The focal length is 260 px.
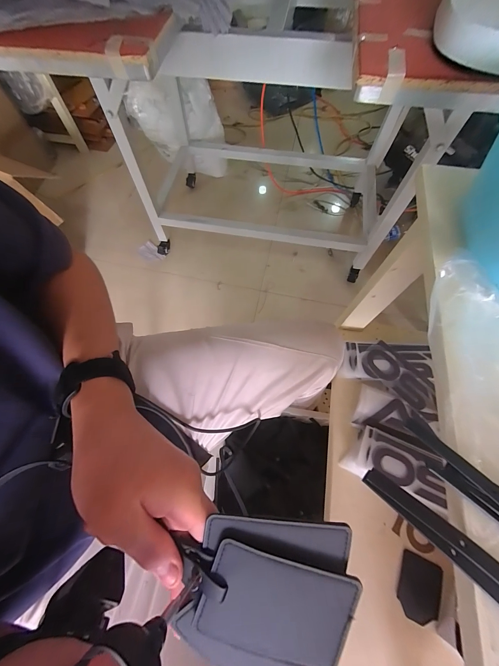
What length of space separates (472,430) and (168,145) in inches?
57.86

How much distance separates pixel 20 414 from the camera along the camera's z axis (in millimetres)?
230

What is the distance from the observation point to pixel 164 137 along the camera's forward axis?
1.10m

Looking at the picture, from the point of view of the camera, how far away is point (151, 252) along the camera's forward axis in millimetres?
1161

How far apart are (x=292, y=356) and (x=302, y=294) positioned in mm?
711

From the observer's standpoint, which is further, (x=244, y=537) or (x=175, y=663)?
(x=175, y=663)

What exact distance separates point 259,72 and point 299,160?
63.0 cm

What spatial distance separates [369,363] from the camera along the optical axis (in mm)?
565

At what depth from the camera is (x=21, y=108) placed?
1.11 m

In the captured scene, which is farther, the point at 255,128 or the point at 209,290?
the point at 255,128

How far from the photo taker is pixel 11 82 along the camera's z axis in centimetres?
99.3

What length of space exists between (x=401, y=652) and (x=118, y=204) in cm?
171.8

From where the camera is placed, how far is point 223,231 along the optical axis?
987mm

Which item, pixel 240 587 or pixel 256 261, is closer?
pixel 240 587

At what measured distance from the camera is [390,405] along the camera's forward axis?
0.54 metres

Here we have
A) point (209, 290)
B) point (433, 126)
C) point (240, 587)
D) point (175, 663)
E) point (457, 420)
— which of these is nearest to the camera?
point (240, 587)

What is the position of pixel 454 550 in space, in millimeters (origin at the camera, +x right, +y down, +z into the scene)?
(126, 132, 176)

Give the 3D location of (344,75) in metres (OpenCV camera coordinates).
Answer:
(0.194, -0.536, 0.513)

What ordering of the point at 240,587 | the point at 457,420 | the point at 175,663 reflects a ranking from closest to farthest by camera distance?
the point at 240,587, the point at 457,420, the point at 175,663

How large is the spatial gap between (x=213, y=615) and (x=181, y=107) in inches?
56.75

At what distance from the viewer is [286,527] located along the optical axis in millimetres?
186

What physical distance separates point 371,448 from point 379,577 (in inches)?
7.67

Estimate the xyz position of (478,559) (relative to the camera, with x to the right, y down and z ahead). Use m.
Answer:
(0.137, 0.134, 0.173)
